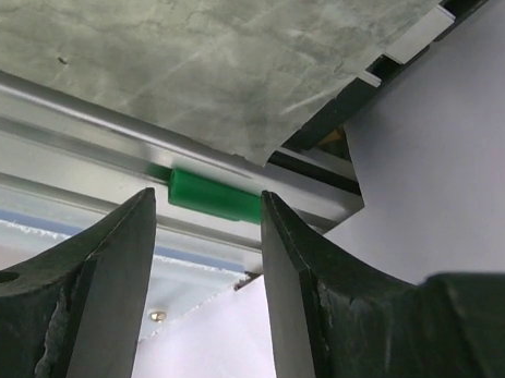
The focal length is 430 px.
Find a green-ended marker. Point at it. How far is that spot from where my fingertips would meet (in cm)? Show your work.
Where the fingertips would meet: at (204, 199), depth ≈ 14.9 cm
Green-ended marker: at (193, 192), depth ≈ 15.3 cm
Ahead = object depth − fingertip depth = 15.3 − 14.9 = 0.4 cm
Right of the fingertips ≈ -0.4 cm
Down from the fingertips ≈ -0.2 cm
Distance = √(ahead² + right² + down²) = √(0.4² + (-0.4)² + (-0.2)²) = 0.6 cm
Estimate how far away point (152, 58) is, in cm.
11.5
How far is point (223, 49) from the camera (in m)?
0.114
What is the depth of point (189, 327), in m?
0.259
